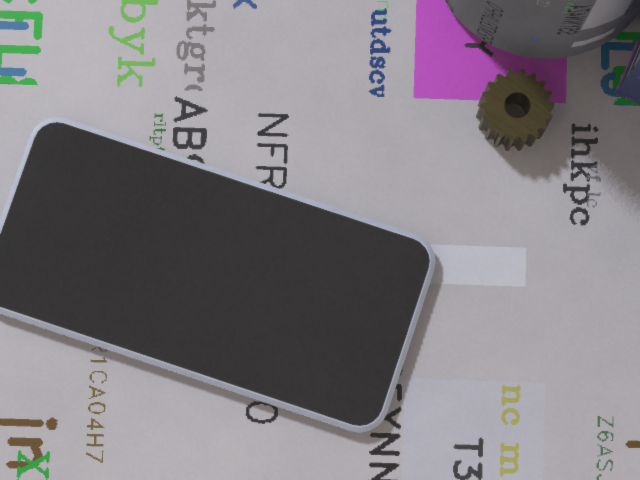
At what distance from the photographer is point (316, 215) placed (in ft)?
2.370

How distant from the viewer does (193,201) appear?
0.723m

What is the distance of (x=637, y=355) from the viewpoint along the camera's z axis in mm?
725

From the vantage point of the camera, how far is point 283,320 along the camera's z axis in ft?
2.356

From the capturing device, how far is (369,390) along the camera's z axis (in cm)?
71.5

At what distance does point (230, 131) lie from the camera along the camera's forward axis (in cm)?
73.4

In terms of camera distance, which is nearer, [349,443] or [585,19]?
[585,19]

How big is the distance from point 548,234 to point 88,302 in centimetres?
15.6

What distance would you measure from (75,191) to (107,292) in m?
0.036

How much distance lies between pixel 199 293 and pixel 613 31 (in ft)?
0.533

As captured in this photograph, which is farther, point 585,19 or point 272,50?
point 272,50

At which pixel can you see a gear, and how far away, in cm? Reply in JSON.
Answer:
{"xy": [522, 96], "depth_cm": 72.0}

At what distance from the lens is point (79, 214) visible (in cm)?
72.3

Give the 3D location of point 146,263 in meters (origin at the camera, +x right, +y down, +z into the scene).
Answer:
(-0.058, 0.008, 0.720)

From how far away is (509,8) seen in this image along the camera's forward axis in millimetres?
675

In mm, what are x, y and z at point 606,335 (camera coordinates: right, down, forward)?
(96, 32, 726)

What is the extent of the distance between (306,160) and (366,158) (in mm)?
20
